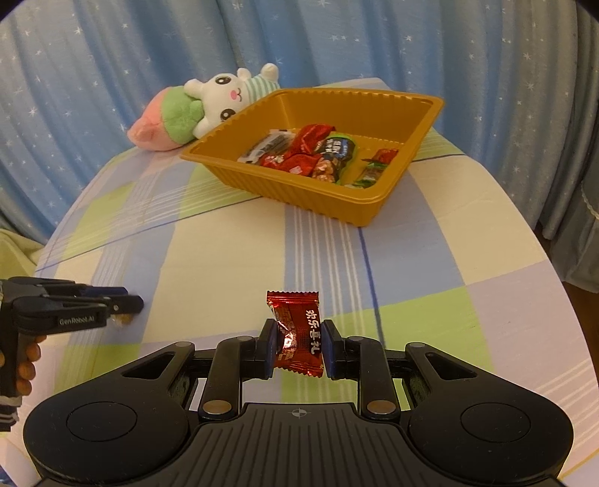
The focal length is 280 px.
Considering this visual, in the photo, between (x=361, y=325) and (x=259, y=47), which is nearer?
(x=361, y=325)

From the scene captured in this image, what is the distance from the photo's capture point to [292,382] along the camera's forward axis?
0.186 metres

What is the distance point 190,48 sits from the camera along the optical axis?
489 mm

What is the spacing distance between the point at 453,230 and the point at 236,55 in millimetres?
653

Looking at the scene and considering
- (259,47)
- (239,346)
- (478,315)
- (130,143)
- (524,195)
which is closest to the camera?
(239,346)

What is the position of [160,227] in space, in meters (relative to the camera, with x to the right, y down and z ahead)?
(-0.188, -0.044, 0.353)

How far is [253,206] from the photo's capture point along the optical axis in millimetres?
324

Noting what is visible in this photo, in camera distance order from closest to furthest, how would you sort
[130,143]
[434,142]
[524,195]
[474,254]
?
[474,254] → [434,142] → [130,143] → [524,195]

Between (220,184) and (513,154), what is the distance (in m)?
1.118

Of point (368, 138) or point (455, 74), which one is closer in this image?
point (368, 138)

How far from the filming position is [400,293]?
20.8 cm

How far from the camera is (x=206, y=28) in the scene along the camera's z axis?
18.23 inches

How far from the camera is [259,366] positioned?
0.088 m

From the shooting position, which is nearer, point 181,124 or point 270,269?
point 270,269

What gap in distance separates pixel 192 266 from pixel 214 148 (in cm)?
17.1

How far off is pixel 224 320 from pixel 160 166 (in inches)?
16.19

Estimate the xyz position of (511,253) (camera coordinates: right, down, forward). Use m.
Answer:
(0.190, -0.005, 0.196)

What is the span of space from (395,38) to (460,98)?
25.7 cm

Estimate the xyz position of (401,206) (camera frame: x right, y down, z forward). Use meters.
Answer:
(0.104, -0.053, 0.266)

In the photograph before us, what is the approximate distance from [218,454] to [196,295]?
0.234 meters

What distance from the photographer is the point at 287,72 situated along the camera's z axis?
0.649m

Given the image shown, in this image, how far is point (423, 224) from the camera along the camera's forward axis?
0.803 ft

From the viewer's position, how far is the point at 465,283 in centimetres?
19.6
